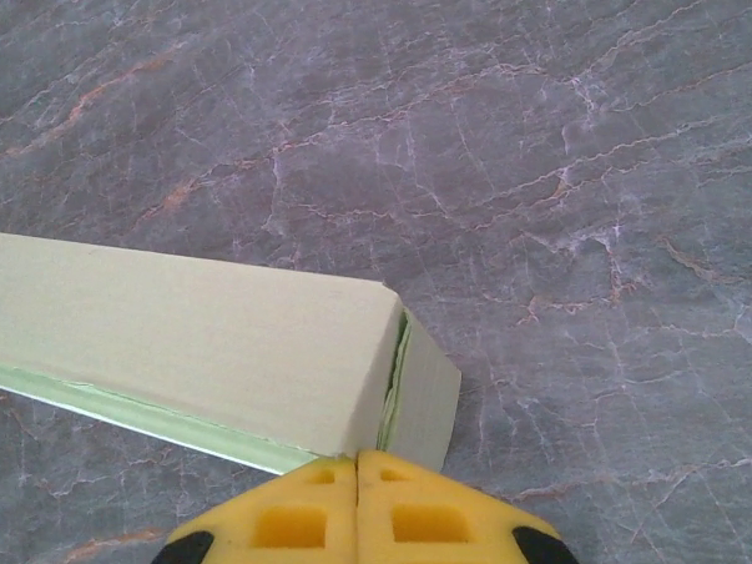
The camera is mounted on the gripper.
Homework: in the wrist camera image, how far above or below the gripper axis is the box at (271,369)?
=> 1.2 cm up
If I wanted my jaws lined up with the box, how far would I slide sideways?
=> 1.9 cm left
